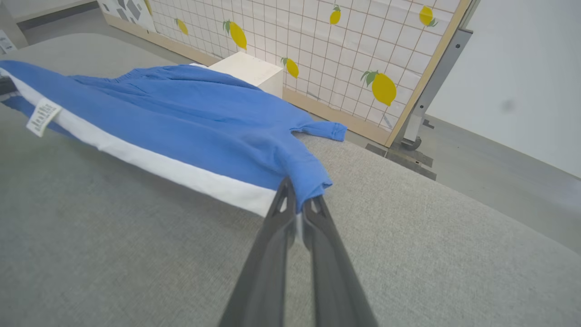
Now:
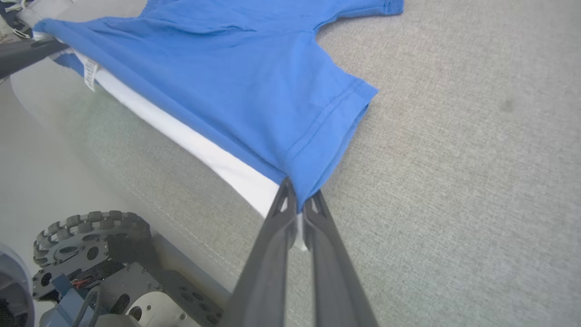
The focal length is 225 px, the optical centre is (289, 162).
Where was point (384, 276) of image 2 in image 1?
out of view
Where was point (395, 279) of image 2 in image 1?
out of view
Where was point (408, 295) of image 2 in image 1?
out of view
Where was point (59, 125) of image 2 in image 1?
out of view
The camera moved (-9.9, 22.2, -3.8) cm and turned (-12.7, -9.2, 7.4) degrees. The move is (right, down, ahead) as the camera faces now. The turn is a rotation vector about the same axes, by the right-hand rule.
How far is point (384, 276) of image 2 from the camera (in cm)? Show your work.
Same point in image 1: out of view, so can't triangulate
Depth ~ 13.6 cm
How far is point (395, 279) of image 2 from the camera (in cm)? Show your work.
Same point in image 1: out of view, so can't triangulate
Depth ~ 13.4 cm
